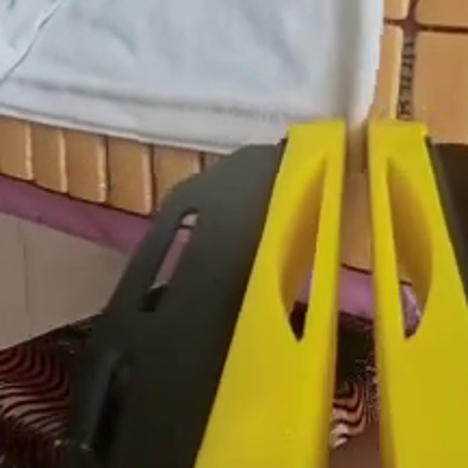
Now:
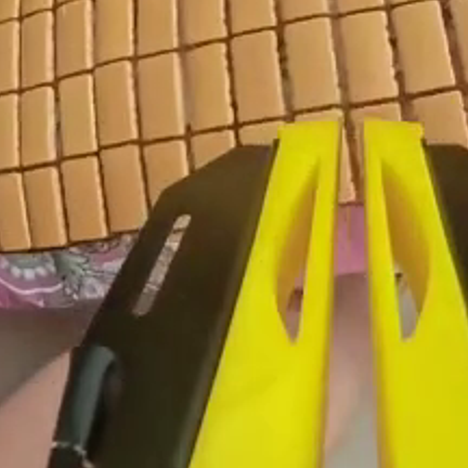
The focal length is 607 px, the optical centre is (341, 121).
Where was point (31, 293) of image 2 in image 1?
hidden
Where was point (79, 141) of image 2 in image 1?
out of view
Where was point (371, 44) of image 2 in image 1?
out of view
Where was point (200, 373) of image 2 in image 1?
on the gripper
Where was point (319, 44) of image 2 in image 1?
out of view
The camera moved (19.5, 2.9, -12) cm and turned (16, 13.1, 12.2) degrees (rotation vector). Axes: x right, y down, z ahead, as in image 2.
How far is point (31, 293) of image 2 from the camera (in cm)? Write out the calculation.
Match in image 1: hidden, so can't triangulate
Estimated depth ≈ 30.6 cm
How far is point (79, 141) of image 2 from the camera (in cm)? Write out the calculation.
Match in image 1: out of view, so can't triangulate
Estimated depth ≈ 28.1 cm
